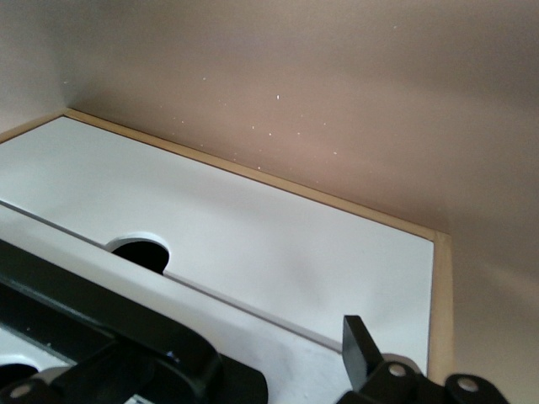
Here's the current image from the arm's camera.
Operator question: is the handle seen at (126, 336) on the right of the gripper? no
